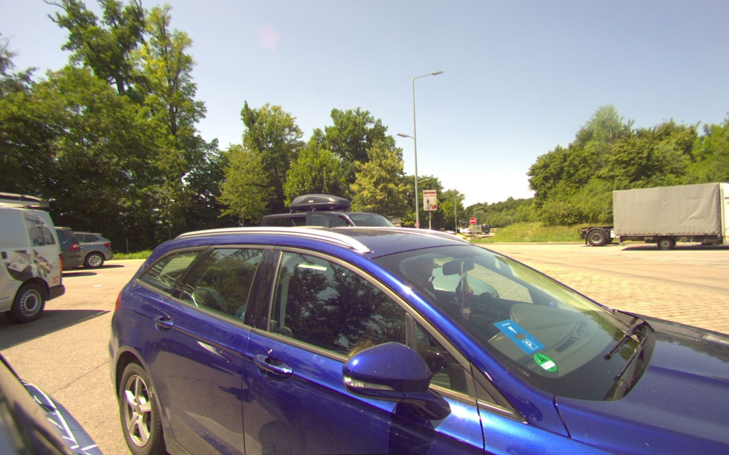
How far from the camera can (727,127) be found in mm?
33933

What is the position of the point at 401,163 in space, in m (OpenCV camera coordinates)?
(2.74, -3.92, 24.18)

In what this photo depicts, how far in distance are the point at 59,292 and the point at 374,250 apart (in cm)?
737

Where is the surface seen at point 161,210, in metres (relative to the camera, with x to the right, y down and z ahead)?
(-14.88, -1.16, 28.63)

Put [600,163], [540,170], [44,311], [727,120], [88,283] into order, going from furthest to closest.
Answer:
[540,170] → [600,163] → [727,120] → [88,283] → [44,311]

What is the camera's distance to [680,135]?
37.9m

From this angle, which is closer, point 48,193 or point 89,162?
point 48,193

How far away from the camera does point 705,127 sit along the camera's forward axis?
36.9m

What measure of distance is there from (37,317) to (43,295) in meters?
0.38

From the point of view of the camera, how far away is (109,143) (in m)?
25.3

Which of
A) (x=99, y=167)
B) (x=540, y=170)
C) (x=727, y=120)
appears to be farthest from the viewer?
(x=540, y=170)

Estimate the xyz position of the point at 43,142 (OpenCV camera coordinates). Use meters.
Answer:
(-21.96, -5.68, 26.38)

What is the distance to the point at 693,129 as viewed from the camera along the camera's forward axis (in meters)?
39.4

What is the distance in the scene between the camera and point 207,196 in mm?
38912

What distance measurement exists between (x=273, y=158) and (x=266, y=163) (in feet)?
9.23

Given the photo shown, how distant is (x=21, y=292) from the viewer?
6.18 meters

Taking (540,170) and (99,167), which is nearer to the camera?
(99,167)

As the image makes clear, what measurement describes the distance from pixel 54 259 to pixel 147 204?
2401 cm

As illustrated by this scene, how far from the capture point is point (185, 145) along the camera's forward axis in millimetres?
35692

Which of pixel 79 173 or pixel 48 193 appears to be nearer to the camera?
pixel 48 193

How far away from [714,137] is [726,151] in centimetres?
248

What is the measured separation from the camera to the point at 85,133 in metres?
24.8

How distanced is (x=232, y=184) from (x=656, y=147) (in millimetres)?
39733
